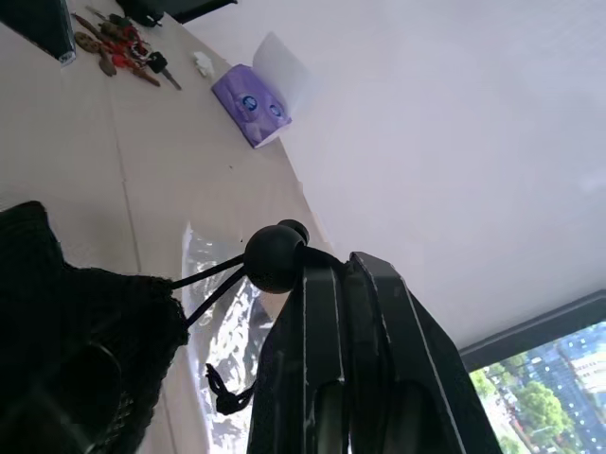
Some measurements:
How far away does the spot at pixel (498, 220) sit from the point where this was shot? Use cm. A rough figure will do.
86 cm.

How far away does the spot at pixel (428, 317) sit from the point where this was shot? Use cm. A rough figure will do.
7 cm.

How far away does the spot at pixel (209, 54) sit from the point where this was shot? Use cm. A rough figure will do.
69 cm.

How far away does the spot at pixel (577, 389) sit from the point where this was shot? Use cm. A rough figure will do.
95 cm.

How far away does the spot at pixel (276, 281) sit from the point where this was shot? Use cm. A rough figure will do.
10 cm.

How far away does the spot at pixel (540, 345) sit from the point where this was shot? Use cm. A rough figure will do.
95 cm.

